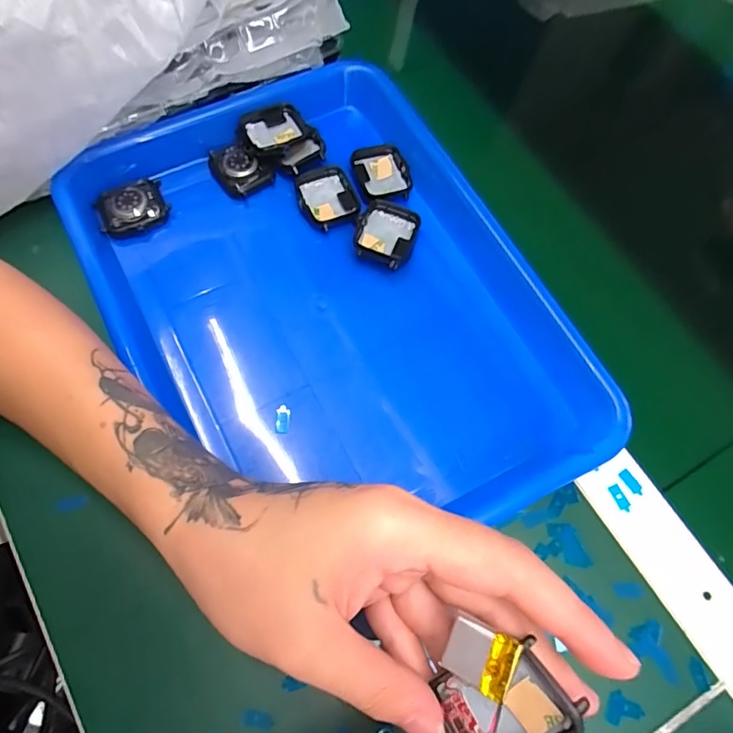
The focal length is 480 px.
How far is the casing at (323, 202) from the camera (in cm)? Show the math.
Opposite edges: (305, 171), (327, 229)
Actual size: about 4.4 cm
Size in the image = sqrt((327 - 305)^2 + (229 - 171)^2) = 62 px
Distance = focal length * actual size / size in the image = 480 * 4.4 / 62 = 34.1 cm
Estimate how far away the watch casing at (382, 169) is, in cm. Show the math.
Opposite edges: (353, 172), (410, 172)
Actual size: about 4.1 cm
Size in the image = 410 - 353 = 57 px
Distance = focal length * actual size / size in the image = 480 * 4.1 / 57 = 34.5 cm
